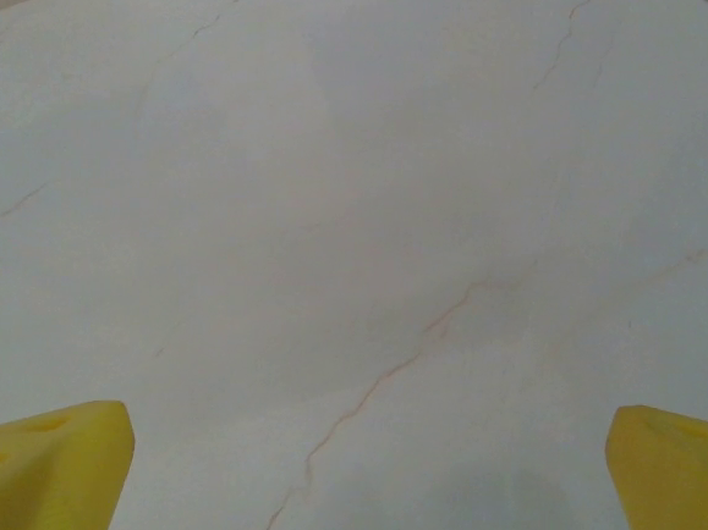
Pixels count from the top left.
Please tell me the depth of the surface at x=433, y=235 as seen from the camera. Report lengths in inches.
9.1 inches
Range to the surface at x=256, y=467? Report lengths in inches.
7.9 inches
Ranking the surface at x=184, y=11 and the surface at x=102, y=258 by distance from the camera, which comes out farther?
the surface at x=184, y=11
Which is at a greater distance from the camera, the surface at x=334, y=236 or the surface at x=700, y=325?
the surface at x=334, y=236
